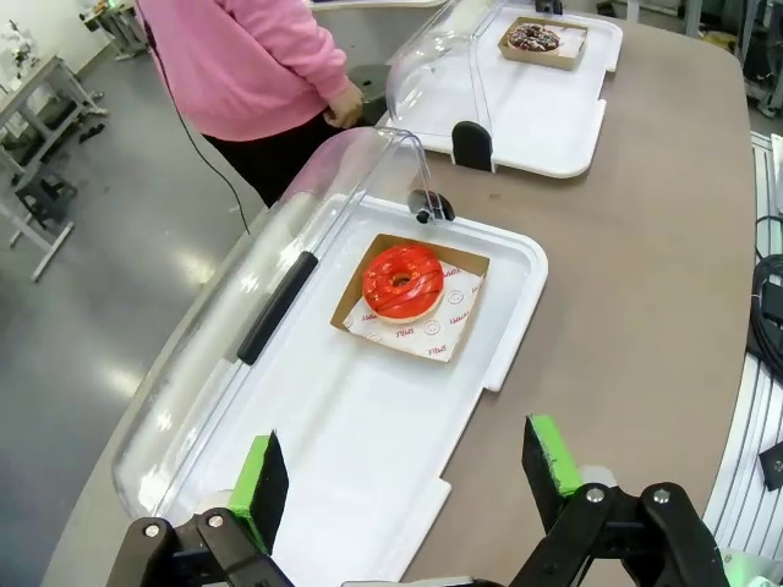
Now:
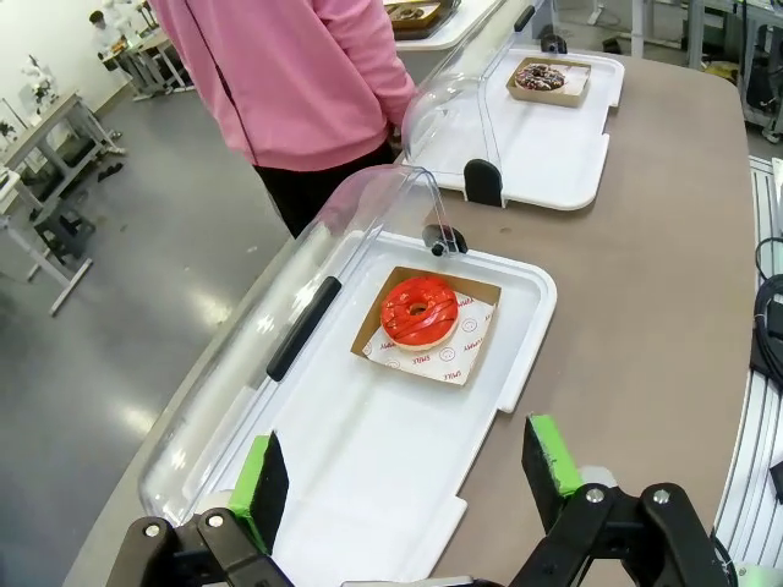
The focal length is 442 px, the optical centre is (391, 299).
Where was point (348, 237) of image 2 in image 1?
[328, 202]
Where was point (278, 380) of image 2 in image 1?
[250, 361]
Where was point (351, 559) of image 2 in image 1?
[333, 541]
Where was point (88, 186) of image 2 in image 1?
[70, 148]
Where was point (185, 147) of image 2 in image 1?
[167, 105]
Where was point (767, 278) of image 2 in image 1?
[763, 257]
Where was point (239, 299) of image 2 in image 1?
[220, 259]
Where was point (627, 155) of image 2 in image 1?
[623, 123]
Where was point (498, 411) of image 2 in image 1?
[484, 389]
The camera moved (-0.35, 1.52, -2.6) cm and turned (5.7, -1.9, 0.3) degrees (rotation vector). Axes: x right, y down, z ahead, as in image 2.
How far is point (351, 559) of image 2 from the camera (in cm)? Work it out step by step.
In image 1: (333, 541)
Lens distortion: too large to triangulate
Depth by eye ≈ 39.6 cm
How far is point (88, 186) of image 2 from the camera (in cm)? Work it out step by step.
In image 1: (70, 148)
Lens distortion: too large to triangulate
Depth by eye ≈ 343.4 cm
